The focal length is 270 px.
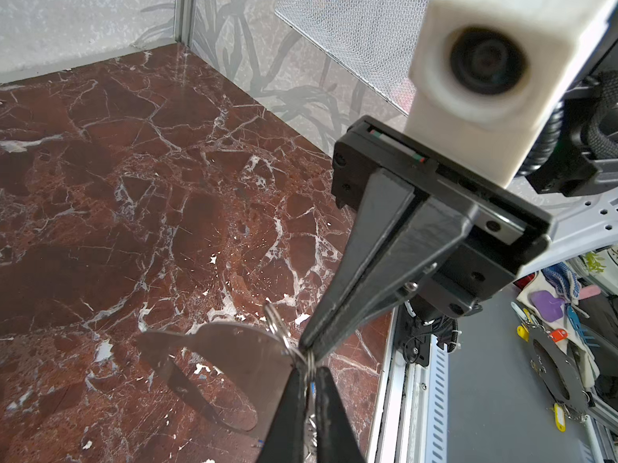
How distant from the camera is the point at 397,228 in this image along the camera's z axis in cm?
11.4

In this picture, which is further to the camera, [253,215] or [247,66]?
[247,66]

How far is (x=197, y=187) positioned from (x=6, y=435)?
331mm

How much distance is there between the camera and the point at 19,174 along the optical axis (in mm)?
343

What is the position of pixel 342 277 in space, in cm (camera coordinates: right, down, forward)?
(1.4, 1.7, 10.8)

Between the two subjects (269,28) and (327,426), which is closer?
(327,426)

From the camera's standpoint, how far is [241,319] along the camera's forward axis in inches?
14.61

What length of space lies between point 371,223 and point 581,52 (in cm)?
7.3

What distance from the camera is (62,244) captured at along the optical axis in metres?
0.32

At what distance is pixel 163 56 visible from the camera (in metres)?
0.60

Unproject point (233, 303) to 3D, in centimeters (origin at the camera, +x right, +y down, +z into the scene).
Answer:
(-10.6, 9.5, 37.7)

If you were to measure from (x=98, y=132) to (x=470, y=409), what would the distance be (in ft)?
2.47

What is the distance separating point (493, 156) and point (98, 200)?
1.479 ft

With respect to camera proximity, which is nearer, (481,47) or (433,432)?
(481,47)

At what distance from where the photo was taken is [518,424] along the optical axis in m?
0.49

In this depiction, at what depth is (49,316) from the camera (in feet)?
0.94

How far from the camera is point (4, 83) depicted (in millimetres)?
399
